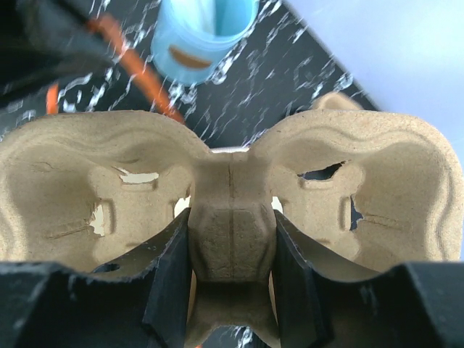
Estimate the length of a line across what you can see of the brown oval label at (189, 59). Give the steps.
Actual size ~ 5.2 cm
Opposite edges: (169, 51), (207, 67)
Size in pixels = sqrt((207 - 169)**2 + (67 - 51)**2) = 41 px
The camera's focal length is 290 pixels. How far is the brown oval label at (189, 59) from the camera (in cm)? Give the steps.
Depth = focal length * actual size / size in pixels = 290 * 5.2 / 41 = 36.8 cm
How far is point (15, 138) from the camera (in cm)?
11.2
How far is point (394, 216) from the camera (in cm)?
14.4
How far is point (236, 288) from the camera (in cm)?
11.4
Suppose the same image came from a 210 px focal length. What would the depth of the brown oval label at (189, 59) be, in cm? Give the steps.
Depth = focal length * actual size / size in pixels = 210 * 5.2 / 41 = 26.6 cm
